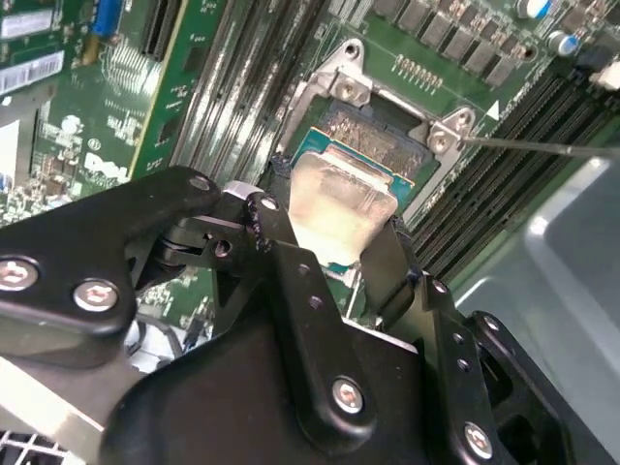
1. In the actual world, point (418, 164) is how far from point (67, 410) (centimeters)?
15.4 cm
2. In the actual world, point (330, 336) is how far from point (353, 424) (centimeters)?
1.7 cm
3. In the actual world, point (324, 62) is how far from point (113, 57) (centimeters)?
8.4 cm
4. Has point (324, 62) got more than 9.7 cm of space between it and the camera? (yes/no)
Yes
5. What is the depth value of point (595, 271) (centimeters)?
15.5 cm
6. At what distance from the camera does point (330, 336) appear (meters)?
0.072 m
